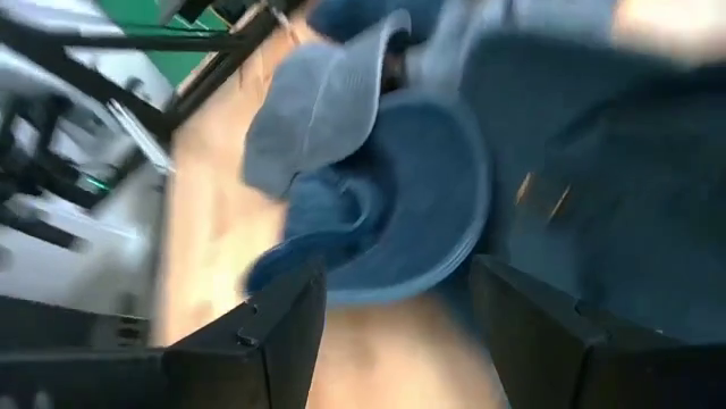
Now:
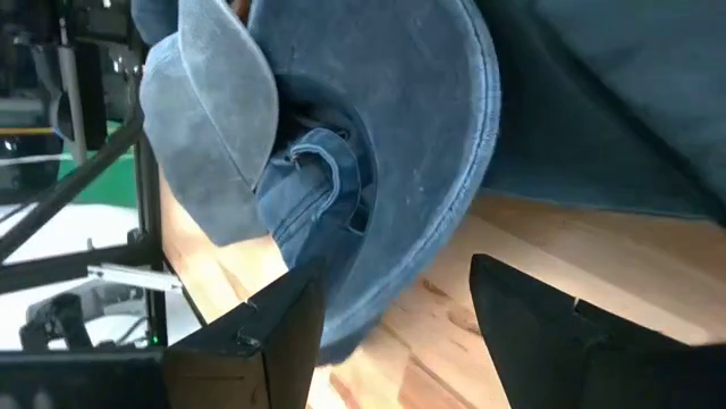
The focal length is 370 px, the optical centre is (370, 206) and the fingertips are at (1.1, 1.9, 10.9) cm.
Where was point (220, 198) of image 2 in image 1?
[272, 156]
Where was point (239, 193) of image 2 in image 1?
[287, 164]
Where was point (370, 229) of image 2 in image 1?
[358, 260]
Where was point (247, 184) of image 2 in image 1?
[297, 165]
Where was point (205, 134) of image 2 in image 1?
[302, 117]
